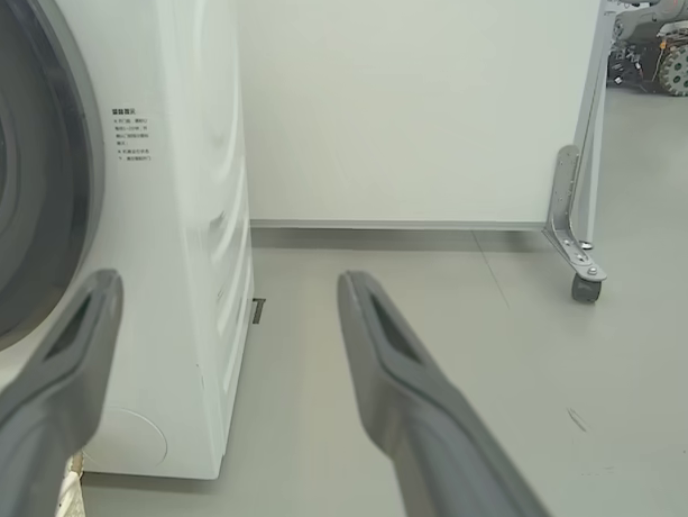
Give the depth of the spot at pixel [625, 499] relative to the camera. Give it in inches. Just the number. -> 27.5
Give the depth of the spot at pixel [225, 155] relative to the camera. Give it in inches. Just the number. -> 26.6
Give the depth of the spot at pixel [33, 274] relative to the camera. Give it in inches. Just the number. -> 17.2
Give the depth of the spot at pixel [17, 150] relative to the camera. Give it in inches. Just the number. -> 15.8
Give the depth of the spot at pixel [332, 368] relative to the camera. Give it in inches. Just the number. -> 34.2
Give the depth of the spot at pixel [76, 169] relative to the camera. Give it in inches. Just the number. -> 15.7
